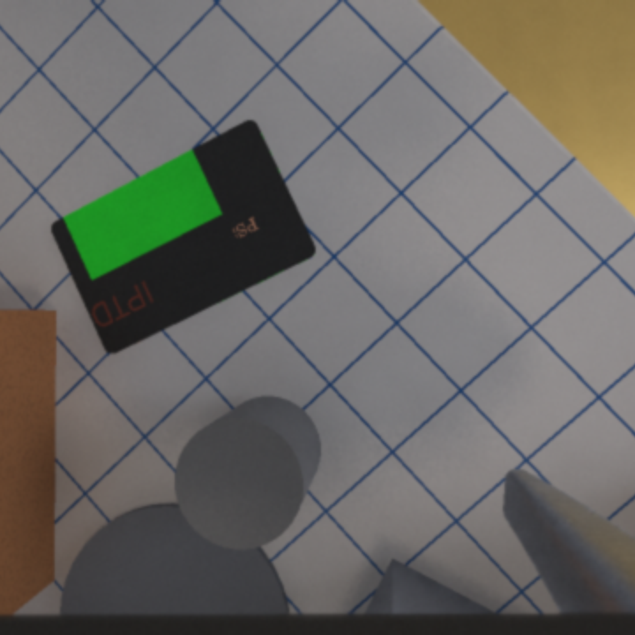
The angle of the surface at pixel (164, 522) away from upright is 90 degrees.
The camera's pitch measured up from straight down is 6 degrees.
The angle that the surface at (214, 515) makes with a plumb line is 90 degrees.
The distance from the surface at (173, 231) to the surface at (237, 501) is 10 cm.
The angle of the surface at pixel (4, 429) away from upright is 0 degrees.
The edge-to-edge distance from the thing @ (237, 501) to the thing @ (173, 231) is 4 cm.
